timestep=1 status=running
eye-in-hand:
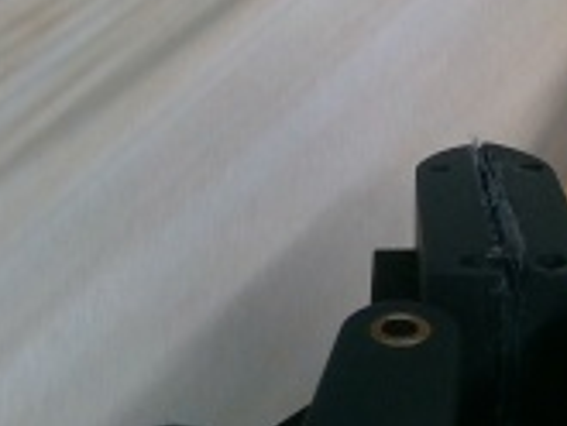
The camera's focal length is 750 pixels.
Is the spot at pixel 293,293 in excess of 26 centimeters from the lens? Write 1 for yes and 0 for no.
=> 0
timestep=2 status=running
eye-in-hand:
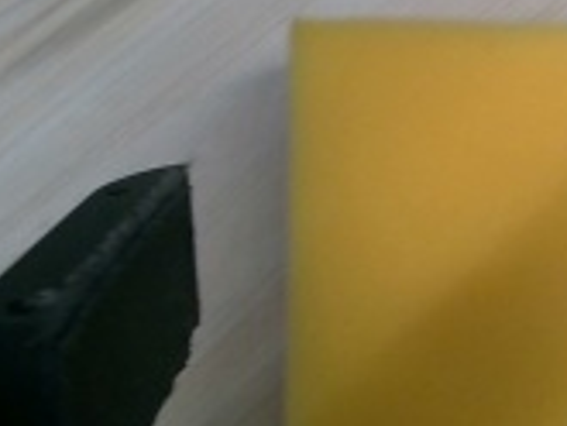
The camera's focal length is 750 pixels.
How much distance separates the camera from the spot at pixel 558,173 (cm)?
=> around 12.5 centimeters
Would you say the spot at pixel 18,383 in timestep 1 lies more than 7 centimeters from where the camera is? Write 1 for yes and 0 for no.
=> 1
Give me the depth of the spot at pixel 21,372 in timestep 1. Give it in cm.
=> around 13.8 centimeters
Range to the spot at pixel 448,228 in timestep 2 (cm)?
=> around 12.4 centimeters
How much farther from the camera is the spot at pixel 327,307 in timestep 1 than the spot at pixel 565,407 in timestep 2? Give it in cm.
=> 2.2 centimeters
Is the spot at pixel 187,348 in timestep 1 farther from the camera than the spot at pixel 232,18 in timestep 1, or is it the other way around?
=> the spot at pixel 232,18 in timestep 1
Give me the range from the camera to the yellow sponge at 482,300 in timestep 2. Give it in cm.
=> around 12.0 centimeters
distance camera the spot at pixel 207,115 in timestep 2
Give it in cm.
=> around 16.7 centimeters
